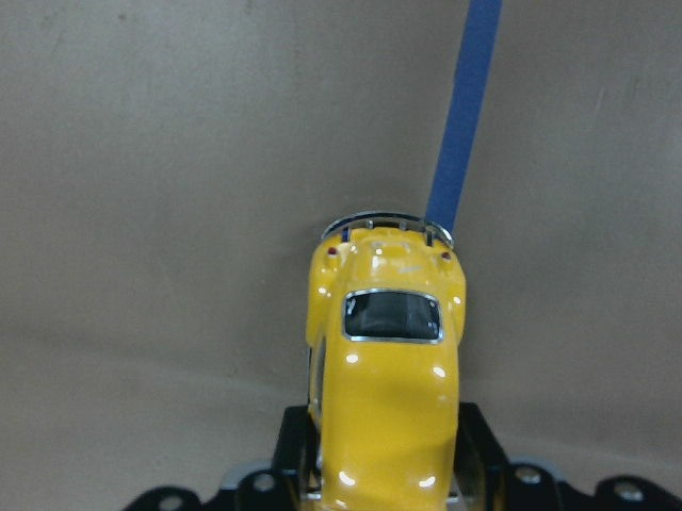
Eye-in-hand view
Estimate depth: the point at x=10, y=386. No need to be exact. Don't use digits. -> seventeen centimetres
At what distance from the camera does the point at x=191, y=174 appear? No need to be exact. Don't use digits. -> sixteen centimetres
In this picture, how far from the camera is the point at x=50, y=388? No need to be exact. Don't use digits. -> seventeen centimetres
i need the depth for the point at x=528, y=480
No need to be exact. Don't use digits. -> eleven centimetres
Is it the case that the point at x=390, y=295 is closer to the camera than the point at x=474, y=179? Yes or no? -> yes
